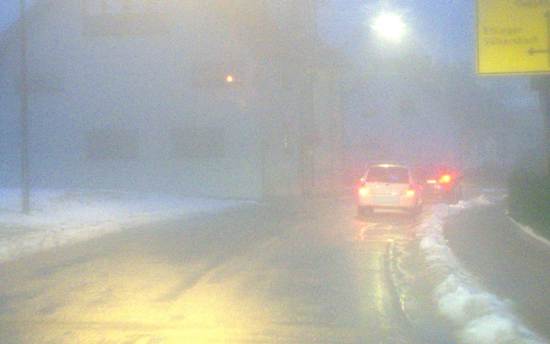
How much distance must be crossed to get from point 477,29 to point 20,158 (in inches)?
1228

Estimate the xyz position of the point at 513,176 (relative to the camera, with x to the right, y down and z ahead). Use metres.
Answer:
(4.37, 0.07, 25.17)

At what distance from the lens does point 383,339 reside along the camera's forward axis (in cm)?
1147

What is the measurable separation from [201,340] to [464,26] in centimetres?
1525

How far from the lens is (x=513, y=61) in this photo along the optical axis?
25126 mm

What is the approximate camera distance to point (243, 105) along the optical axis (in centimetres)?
5088

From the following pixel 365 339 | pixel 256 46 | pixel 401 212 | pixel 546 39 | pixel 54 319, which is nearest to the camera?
pixel 365 339

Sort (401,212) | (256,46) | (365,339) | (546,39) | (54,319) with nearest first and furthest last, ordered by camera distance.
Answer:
(365,339) → (54,319) → (546,39) → (401,212) → (256,46)

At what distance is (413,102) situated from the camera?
2548 centimetres

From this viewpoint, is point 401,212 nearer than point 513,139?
No

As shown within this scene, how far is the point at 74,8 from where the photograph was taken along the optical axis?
172ft

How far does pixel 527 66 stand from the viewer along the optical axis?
2504 centimetres

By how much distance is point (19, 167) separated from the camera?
53227 millimetres

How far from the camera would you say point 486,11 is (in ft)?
82.7

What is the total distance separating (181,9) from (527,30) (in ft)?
91.1

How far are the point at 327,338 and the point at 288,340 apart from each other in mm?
498

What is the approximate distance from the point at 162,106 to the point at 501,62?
27.7m

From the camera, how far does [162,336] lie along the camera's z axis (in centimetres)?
1136

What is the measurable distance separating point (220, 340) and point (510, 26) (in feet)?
49.9

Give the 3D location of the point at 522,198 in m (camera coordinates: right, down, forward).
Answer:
(4.53, 0.49, 25.11)

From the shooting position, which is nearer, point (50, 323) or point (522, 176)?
point (50, 323)

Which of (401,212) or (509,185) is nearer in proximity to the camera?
(509,185)

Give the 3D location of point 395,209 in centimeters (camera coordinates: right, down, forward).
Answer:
(318, 98, 3621)
